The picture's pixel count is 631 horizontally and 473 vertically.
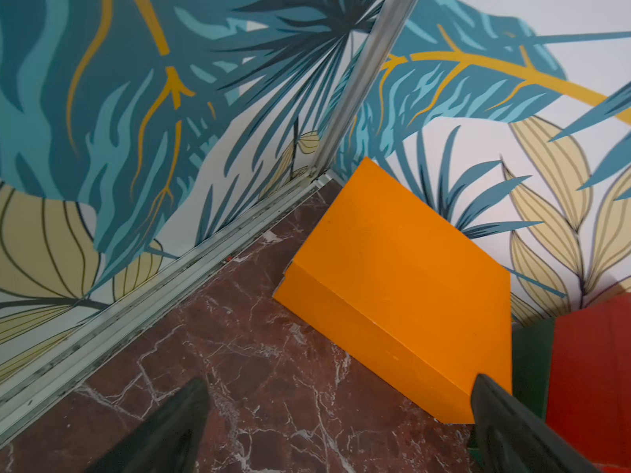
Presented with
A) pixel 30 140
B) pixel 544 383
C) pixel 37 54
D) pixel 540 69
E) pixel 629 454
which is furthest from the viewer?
pixel 544 383

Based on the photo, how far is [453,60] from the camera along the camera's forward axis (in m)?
0.38

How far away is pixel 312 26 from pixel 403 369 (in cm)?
40.7

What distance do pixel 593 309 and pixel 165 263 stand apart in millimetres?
678

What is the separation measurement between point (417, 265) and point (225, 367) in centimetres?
29.0

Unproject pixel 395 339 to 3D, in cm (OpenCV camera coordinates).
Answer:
(9.7, 11.6, 31.2)

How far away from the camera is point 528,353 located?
440mm

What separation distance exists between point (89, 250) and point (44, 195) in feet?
0.28

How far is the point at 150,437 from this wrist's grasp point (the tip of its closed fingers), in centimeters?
5.6

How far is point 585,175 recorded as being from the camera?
1.162ft

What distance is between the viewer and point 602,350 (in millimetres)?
333

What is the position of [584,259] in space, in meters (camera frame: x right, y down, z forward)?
(0.455, 0.036, 0.408)

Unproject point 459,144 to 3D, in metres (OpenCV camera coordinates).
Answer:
(0.249, -0.148, 0.435)

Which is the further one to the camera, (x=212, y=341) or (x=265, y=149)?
(x=265, y=149)

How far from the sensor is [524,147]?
38.2 centimetres

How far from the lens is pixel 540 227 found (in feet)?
1.39

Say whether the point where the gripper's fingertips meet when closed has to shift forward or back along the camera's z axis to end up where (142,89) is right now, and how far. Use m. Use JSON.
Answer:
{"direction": "forward", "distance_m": 0.105}

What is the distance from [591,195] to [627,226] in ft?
0.22

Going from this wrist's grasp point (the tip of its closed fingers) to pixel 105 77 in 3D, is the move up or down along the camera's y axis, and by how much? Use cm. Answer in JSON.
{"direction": "up", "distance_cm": 14.3}

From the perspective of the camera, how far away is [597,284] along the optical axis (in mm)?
415

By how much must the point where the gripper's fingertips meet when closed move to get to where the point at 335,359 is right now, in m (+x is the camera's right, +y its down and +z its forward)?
(0.023, 0.122, 0.301)

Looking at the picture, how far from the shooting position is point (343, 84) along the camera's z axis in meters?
0.46

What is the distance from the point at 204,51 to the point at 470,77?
37.0 centimetres

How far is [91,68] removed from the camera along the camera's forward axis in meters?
0.17

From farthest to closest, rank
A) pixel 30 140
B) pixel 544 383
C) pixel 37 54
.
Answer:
pixel 544 383, pixel 30 140, pixel 37 54

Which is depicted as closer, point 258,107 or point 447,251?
point 258,107

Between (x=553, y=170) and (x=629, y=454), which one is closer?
(x=629, y=454)
